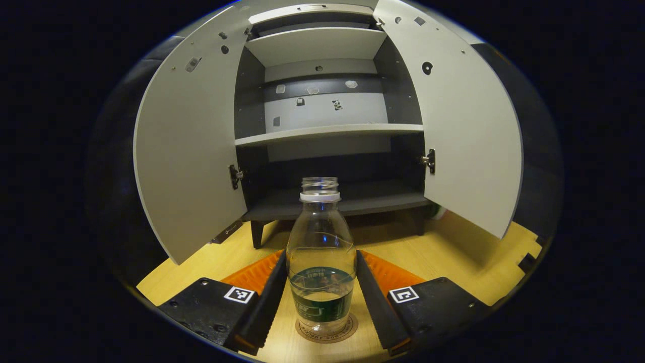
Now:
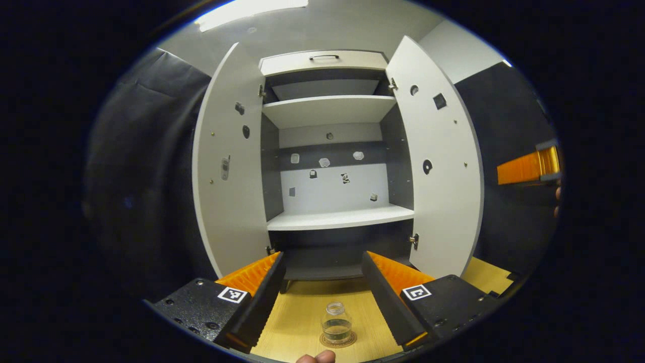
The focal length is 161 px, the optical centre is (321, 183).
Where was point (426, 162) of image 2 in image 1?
[425, 64]
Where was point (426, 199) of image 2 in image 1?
[433, 104]
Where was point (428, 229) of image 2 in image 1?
[446, 139]
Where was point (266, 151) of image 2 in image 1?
[247, 79]
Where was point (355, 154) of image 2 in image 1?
[347, 83]
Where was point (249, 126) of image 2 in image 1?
[228, 47]
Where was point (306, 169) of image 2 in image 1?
[293, 98]
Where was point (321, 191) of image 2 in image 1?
[309, 119]
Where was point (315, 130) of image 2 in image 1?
[303, 64]
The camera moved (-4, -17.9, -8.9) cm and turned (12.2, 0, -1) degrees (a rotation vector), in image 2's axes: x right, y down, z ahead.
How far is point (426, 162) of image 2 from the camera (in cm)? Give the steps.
Match in image 1: (425, 64)
Lens distortion: too large to triangulate
Estimated depth ~ 34.9 cm
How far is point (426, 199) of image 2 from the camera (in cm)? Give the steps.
Match in image 1: (433, 104)
Lens distortion: too large to triangulate
Estimated depth ~ 36.5 cm
